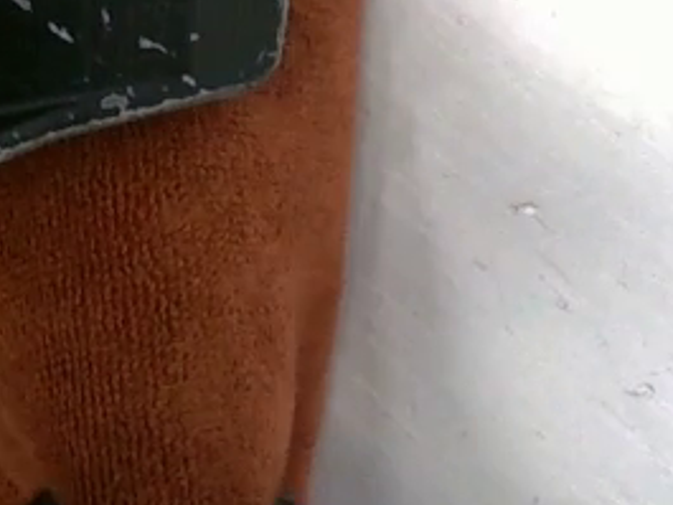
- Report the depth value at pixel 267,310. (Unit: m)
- Around 0.126 m
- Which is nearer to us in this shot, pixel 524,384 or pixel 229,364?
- Pixel 229,364
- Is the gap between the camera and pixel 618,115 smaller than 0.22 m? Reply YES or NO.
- YES
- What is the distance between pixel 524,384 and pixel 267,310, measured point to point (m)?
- Around 0.043 m
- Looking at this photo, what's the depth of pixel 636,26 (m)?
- Around 0.142 m
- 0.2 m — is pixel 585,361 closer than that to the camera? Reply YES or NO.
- YES
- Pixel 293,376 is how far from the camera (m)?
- Around 0.133 m
